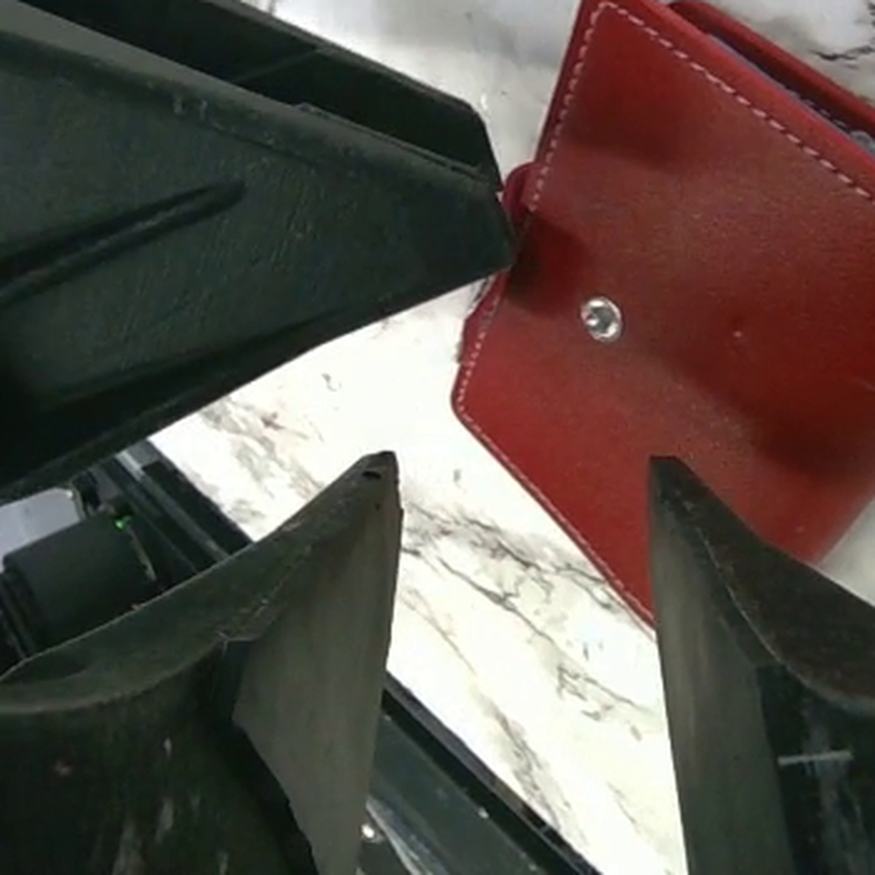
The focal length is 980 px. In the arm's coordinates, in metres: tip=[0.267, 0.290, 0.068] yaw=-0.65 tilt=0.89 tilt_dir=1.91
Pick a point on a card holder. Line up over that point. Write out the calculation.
Card holder: pixel (759, 285)
Spot straight below the gripper: (654, 407)
Error right in the image ~ 0.019 m
Error up in the image ~ 0.027 m
Image right, in the arm's axes = (cos(yaw), sin(yaw)) = (cos(-0.65), sin(-0.65)) = (0.796, -0.605)
Image up, in the arm's axes = (-sin(yaw), cos(yaw)) = (0.605, 0.796)
Move = error right * image right + error up * image up = 0.019 * (0.796, -0.605) + 0.027 * (0.605, 0.796) = (0.031, 0.010) m
Target = tip + move = (0.267, 0.290) + (0.031, 0.010) = (0.298, 0.300) m
Length of the move = sqrt(0.031**2 + 0.010**2) = 0.033 m
Lined up before moving (within 0.02 m)? 0.033 >= 0.02, so no
